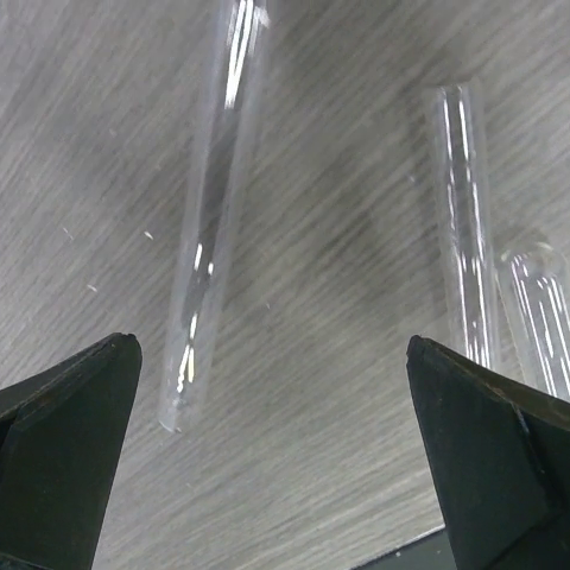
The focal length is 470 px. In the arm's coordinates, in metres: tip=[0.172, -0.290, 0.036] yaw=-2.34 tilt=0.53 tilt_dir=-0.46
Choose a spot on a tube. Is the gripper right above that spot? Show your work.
Tube: at (227, 127)
Going straight down, the gripper lands at: (283, 314)
Error right in the picture: about -0.018 m
Error up in the picture: about 0.065 m
Picture right, in the arm's axes = (cos(yaw), sin(yaw)) = (cos(-2.34), sin(-2.34)) = (-0.696, -0.718)
Picture up, in the arm's axes = (-sin(yaw), cos(yaw)) = (0.718, -0.696)
Move = error right * picture right + error up * picture up = -0.018 * (-0.696, -0.718) + 0.065 * (0.718, -0.696) = (0.059, -0.032) m
Target = tip + move = (0.172, -0.290) + (0.059, -0.032) = (0.231, -0.322) m
Distance to move = sqrt(0.059^2 + (-0.032)^2) = 0.067 m
Lined up (within 0.02 m)? 0.067 >= 0.02, so no
